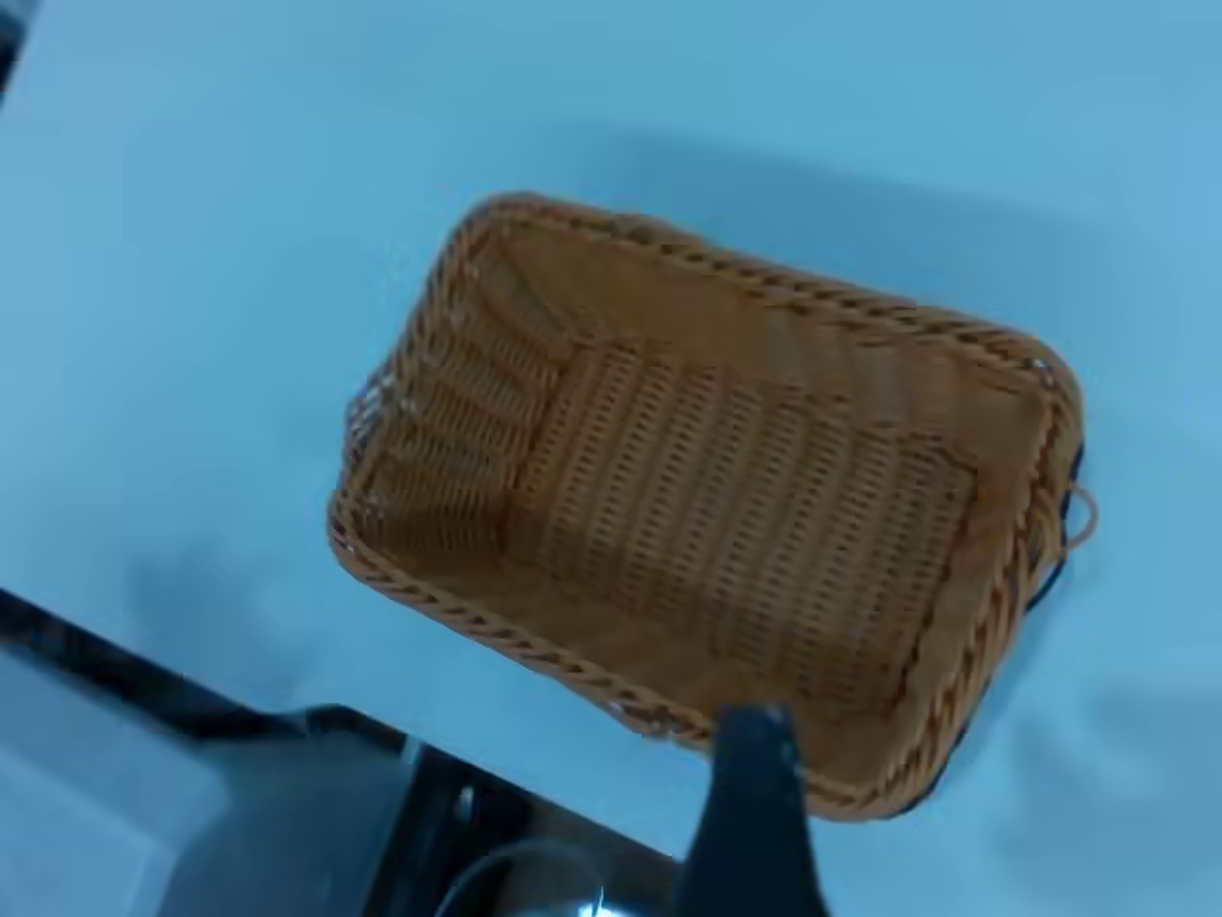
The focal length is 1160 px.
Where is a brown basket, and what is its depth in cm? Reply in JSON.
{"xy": [726, 495], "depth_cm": 60.8}
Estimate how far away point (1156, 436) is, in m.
0.54
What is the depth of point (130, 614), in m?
0.76
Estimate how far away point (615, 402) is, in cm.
63.9
